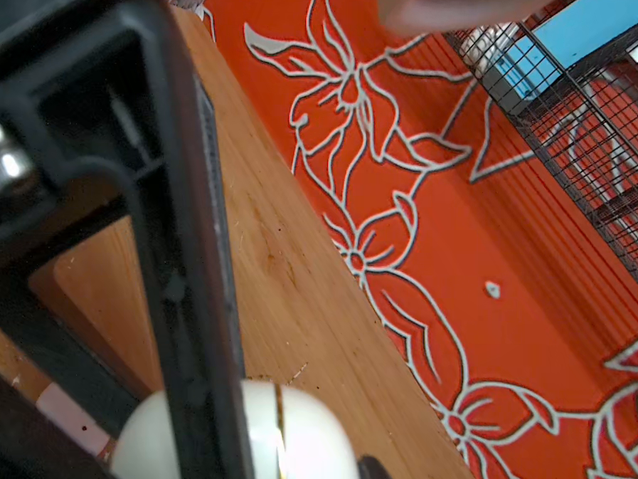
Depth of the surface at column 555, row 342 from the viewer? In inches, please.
Close to 24.4 inches.

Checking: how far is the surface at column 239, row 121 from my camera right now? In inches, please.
Estimated at 26.5 inches.

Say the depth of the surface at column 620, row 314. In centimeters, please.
It's roughly 58.8 centimeters from the lens.

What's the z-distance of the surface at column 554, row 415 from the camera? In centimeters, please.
It's roughly 62.9 centimeters from the lens.

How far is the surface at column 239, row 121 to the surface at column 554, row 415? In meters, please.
About 0.521 meters apart.

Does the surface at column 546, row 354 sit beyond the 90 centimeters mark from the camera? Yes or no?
no

